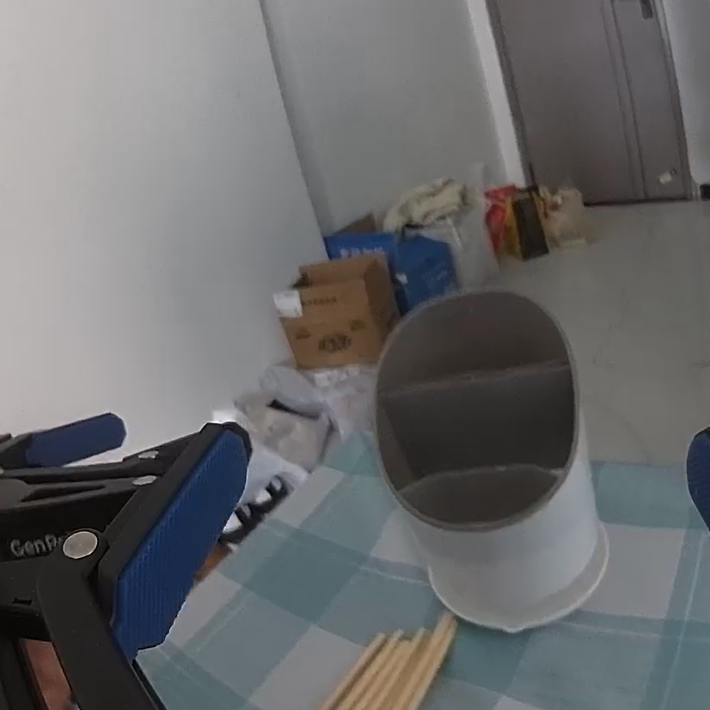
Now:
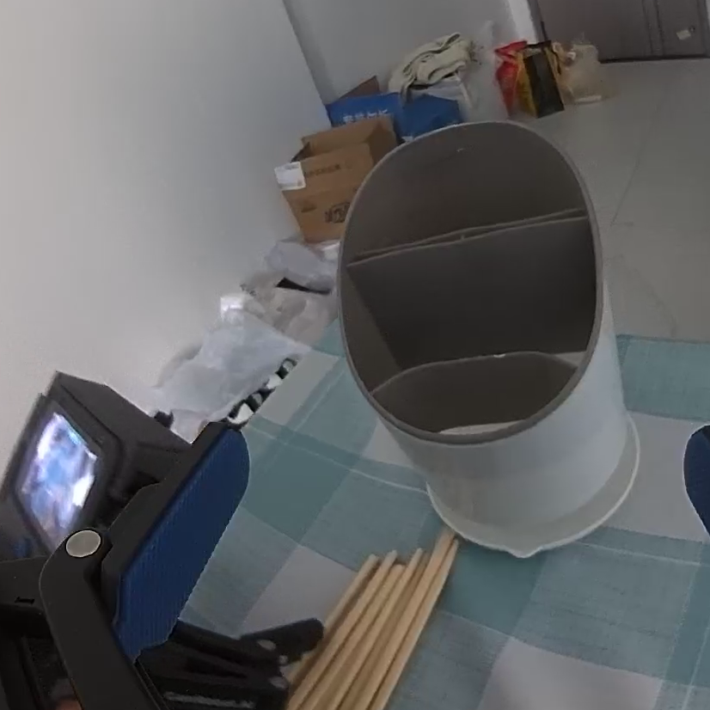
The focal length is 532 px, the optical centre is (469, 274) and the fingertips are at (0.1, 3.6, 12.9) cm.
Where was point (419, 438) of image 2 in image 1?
[433, 527]
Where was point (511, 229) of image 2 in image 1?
[508, 375]
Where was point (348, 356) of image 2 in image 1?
[377, 465]
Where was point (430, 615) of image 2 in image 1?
[433, 680]
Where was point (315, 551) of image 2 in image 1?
[328, 631]
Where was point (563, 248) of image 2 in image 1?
[548, 392]
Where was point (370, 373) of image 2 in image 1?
[396, 479]
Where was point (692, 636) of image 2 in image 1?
[656, 690]
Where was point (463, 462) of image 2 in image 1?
[466, 550]
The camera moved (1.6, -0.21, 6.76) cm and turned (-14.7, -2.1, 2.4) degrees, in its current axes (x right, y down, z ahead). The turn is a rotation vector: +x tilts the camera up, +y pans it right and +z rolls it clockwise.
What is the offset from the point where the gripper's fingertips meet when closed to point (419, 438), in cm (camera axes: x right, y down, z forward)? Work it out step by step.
Match in image 1: (433, 527)
Lens distortion: too large to triangulate
Estimated depth: about 18.8 cm
Right of the camera: about -1.8 cm
Down from the camera: about 6.0 cm
From the fingertips = (right, down, depth) - fingertips = (-1.8, 6.0, 18.8) - (0.1, 3.6, 12.9) = (-1.9, 2.4, 5.9) cm
If I closed now, would that point be between the fingertips? no
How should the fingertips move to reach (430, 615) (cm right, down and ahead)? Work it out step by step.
Match in image 1: (433, 680)
Lens distortion: too large to triangulate
Estimated depth: about 21.9 cm
Right of the camera: about -1.9 cm
Down from the camera: about 16.6 cm
From the fingertips = (right, down, depth) - fingertips = (-1.9, 16.6, 21.9) - (0.1, 3.6, 12.9) = (-2.0, 13.0, 9.0) cm
If I closed now, would that point be between the fingertips? no
